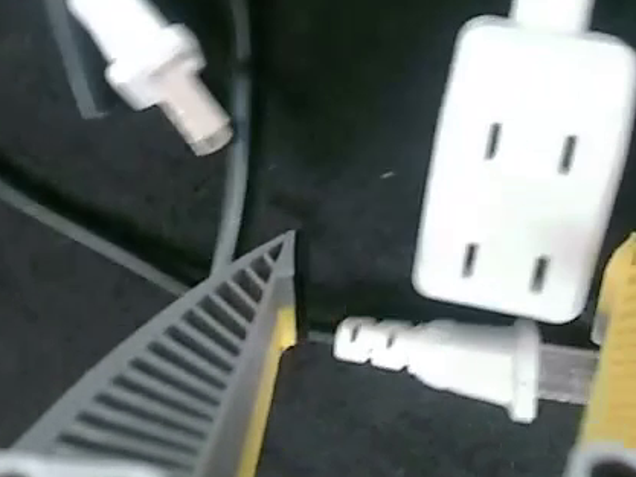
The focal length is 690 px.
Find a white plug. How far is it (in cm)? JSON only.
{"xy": [540, 101], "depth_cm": 11.4}
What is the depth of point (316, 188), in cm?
14.3
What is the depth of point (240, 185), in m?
0.14
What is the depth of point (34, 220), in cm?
15.3
